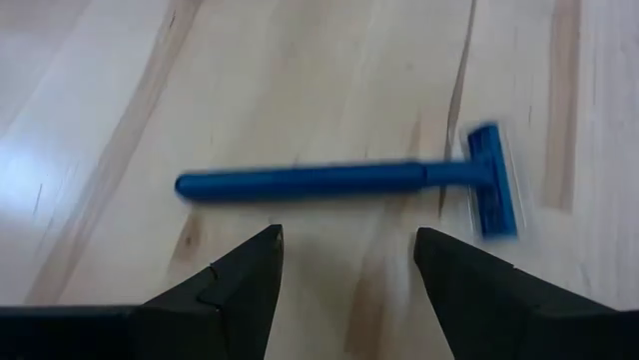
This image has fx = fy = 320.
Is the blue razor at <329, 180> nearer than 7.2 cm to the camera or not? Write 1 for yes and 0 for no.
0

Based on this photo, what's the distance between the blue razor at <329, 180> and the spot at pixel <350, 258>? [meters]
Approximately 0.025 m

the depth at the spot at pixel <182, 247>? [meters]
Approximately 0.105 m

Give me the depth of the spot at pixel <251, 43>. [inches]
Approximately 5.1 in

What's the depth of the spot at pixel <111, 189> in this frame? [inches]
Approximately 4.5 in

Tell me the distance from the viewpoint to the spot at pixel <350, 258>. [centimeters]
Approximately 10.2 cm

